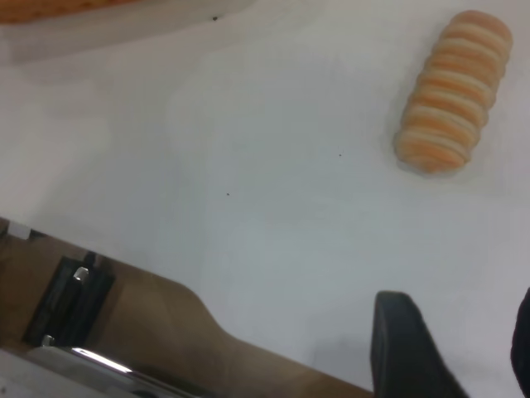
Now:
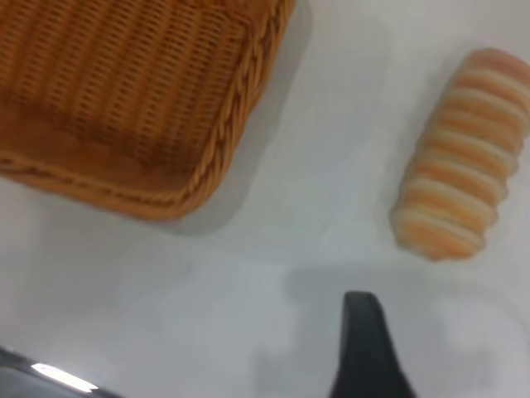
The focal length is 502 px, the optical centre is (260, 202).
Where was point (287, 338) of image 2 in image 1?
[310, 241]
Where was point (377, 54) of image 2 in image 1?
[381, 19]
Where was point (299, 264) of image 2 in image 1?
[319, 182]
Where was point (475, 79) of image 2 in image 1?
[460, 31]
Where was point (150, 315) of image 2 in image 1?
[197, 223]
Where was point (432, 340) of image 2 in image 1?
[430, 241]
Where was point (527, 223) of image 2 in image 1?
[507, 149]
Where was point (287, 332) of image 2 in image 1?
[310, 235]
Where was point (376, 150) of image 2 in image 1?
[381, 93]
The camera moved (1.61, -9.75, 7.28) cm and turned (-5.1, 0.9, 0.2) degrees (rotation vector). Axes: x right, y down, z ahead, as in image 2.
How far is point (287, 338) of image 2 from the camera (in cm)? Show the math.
In image 1: (310, 241)
Lens distortion: small
With the camera's turn undone = (310, 241) rotated by (5.1, -0.9, -0.2) degrees = (302, 196)
Parallax in y = 196 - 338 = -142 px
Pixels from centre = 196 - 202 = -6 px
Depth = (focal length * move down - pixels from centre * move ahead) / parallax = (502 * (-9.75) - (-6) * 7.28) / (-142) = (-4894.5 - (-43.68)) / (-142) = -4850.82 / (-142) = 34.2 cm
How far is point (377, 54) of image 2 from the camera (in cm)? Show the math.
In image 1: (381, 19)
Lens distortion: small
With the camera's turn undone = (381, 19) rotated by (5.1, -0.9, -0.2) degrees = (376, -33)
Parallax in y = -33 - 54 = -87 px
Pixels from centre = -33 - 202 = -235 px
Depth = (focal length * move down - pixels from centre * move ahead) / parallax = (502 * (-9.75) - (-235) * 7.28) / (-87) = (-4894.5 - (-1710.8)) / (-87) = -3183.7 / (-87) = 36.6 cm
